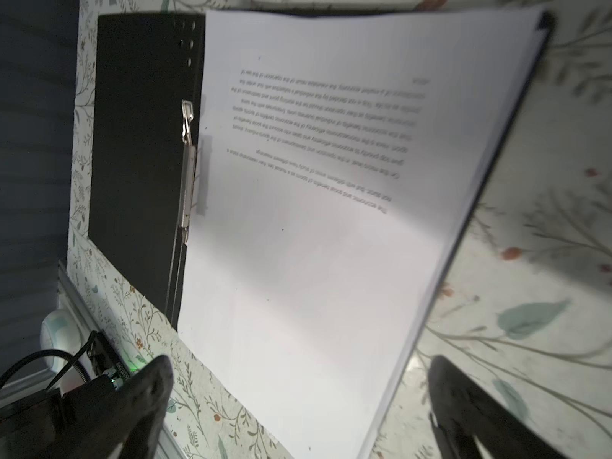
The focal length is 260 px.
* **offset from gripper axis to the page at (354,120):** right by 3.5 cm; up by 6.9 cm
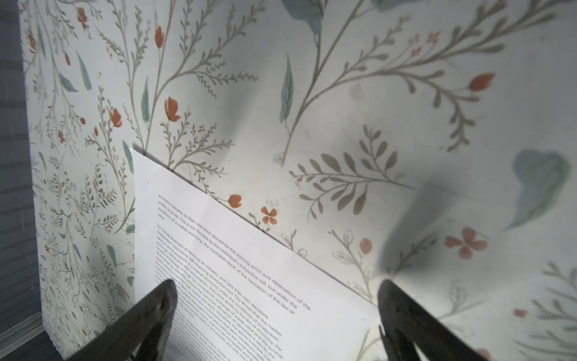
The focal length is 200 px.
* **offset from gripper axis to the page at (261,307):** left by 1.1 cm; down by 6.1 cm
